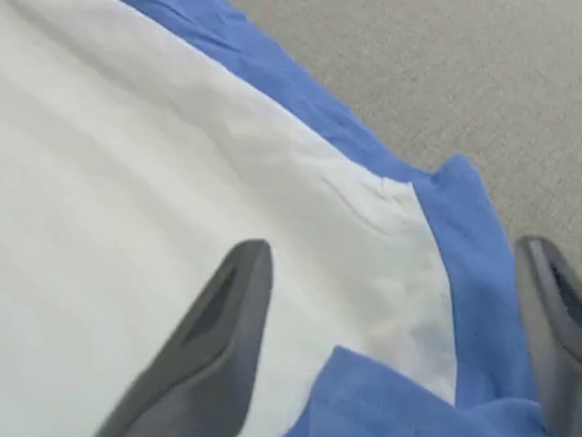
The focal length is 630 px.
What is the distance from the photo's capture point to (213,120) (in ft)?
0.856

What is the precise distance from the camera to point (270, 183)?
0.816ft

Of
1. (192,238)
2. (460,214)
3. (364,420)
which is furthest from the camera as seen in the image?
(460,214)

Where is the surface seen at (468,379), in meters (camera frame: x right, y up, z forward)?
(0.064, -0.058, 0.223)

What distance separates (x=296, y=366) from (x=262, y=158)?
86 mm

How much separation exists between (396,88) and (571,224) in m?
0.106

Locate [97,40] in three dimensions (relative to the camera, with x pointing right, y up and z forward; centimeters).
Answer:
(-8.1, 7.5, 27.6)

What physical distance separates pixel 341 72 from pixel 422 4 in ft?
0.311

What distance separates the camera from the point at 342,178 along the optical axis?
259mm

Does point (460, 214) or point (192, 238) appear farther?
point (460, 214)

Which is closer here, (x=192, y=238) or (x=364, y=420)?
(x=364, y=420)

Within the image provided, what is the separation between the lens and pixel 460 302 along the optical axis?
0.239m

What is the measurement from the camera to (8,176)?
228 millimetres

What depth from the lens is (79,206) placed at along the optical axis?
226 millimetres

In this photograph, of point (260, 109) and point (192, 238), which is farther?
point (260, 109)

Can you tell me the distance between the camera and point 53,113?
0.249 meters

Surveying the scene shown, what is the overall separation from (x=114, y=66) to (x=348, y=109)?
100 millimetres

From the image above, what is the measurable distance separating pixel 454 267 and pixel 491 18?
19.7cm

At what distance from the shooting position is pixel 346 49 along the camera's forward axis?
0.317m

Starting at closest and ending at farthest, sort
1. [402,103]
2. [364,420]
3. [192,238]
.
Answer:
[364,420] → [192,238] → [402,103]

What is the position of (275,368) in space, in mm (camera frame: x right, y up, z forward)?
(-5, -49, 207)

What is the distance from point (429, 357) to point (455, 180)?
8.9 centimetres

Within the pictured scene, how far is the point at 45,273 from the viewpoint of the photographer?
0.686 ft
